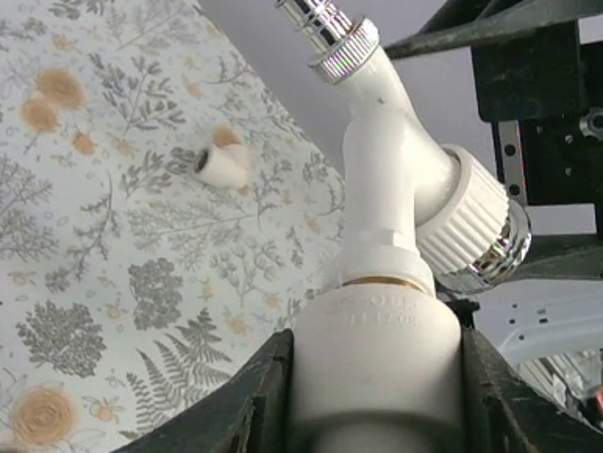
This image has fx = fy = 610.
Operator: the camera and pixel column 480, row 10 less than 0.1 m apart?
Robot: no
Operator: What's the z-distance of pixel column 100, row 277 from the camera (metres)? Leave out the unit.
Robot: 0.513
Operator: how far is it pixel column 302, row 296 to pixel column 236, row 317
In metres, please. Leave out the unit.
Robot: 0.101
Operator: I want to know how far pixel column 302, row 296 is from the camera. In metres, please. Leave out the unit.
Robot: 0.669
